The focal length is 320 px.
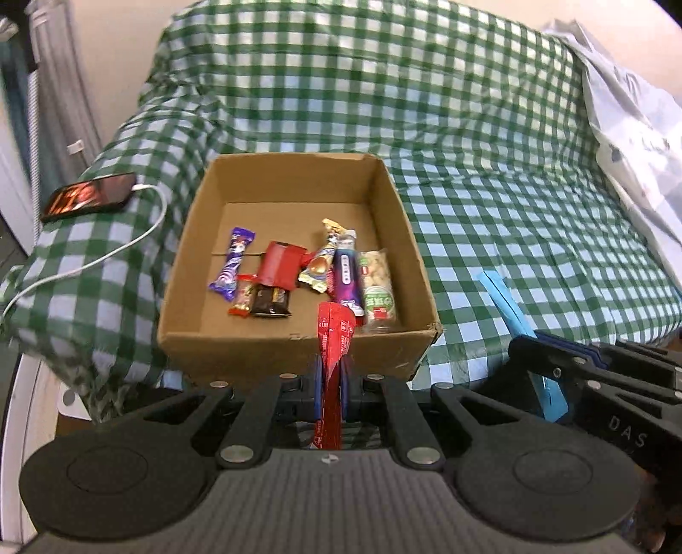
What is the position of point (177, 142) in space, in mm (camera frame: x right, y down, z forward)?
(-285, -262, 494)

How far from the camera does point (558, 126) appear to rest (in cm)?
70.2

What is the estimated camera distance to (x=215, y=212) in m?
0.474

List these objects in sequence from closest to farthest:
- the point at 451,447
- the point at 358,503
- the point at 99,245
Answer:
1. the point at 358,503
2. the point at 451,447
3. the point at 99,245

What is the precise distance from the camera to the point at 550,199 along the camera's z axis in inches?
26.21

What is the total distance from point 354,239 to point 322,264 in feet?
0.274

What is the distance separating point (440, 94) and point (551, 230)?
425 mm

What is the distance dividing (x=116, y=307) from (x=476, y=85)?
890 millimetres

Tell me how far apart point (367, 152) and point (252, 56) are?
36.0 cm

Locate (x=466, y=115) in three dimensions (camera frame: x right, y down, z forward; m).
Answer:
(0.349, -0.439, 0.684)

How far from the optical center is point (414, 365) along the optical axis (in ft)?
1.102

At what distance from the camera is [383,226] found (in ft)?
1.536

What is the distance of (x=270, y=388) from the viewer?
9.3 cm

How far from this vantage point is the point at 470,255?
528 millimetres

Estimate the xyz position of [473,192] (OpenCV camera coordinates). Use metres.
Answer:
(0.319, -0.208, 0.645)

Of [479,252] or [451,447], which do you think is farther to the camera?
[479,252]

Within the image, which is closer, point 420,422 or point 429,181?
point 420,422

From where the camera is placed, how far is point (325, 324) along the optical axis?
6.37 inches

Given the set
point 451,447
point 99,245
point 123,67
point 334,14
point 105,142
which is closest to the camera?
point 451,447

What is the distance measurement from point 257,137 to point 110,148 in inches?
14.05

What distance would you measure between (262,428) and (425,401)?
50 millimetres

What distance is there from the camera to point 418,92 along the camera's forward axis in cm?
65.4

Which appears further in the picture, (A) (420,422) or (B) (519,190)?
(B) (519,190)
